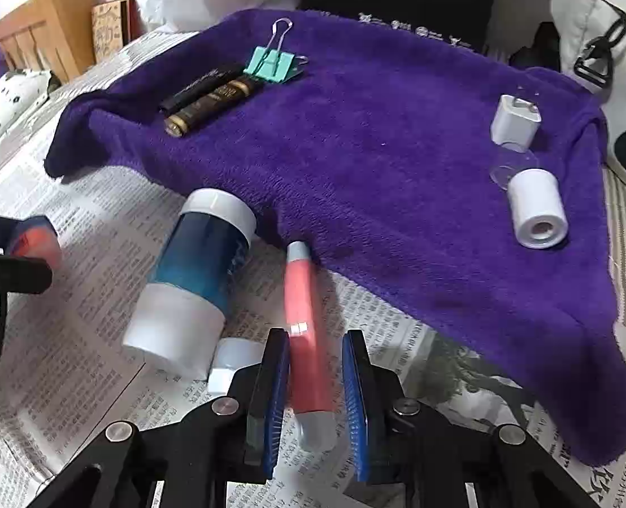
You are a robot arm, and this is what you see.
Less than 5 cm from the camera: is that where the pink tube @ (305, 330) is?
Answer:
No.
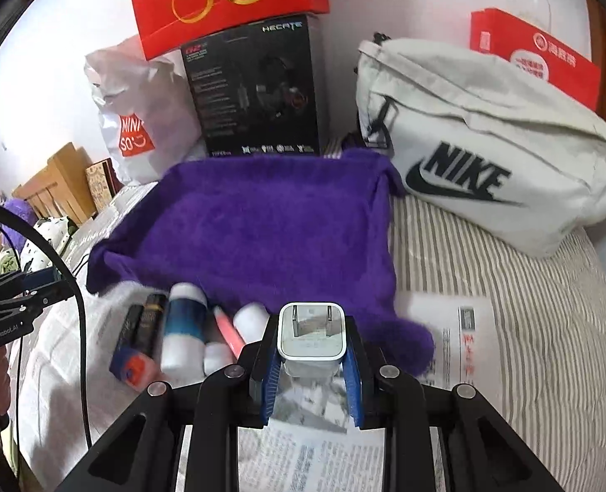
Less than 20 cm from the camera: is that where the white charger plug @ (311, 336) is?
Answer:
Yes.
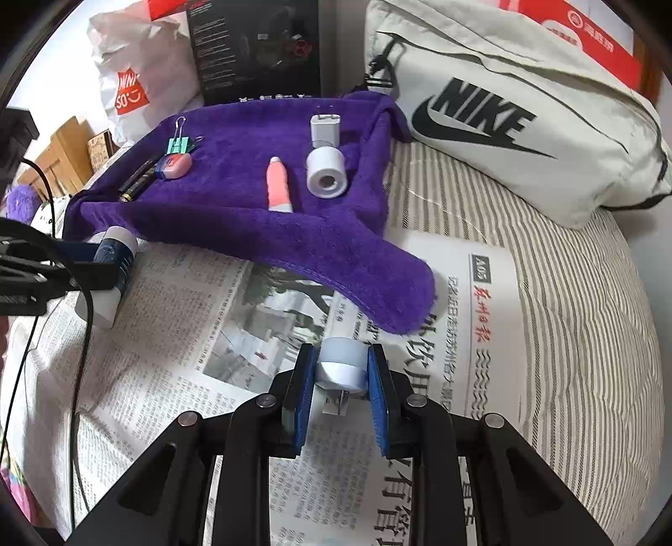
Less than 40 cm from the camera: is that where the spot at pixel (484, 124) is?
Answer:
Yes.
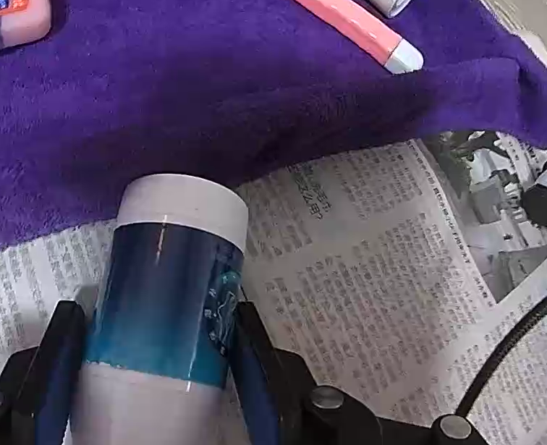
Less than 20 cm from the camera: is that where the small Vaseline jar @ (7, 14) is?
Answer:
Yes.
